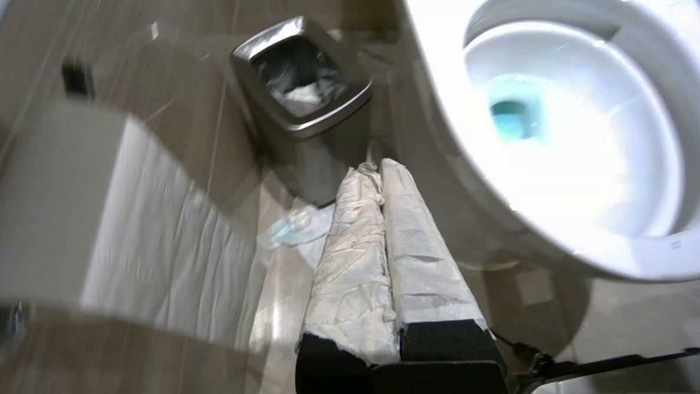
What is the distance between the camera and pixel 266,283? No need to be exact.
77 centimeters

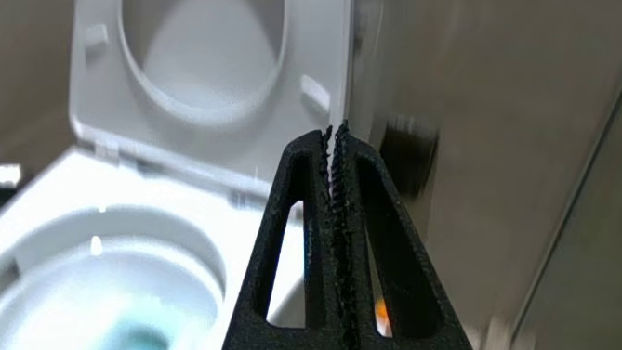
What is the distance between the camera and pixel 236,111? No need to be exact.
76 centimeters

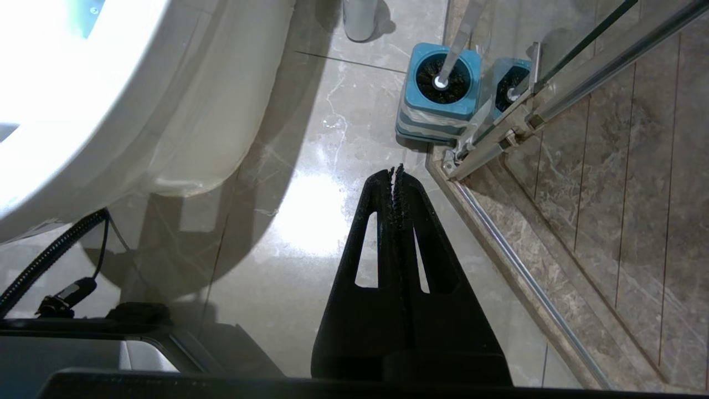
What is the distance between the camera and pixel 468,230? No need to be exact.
64 centimeters

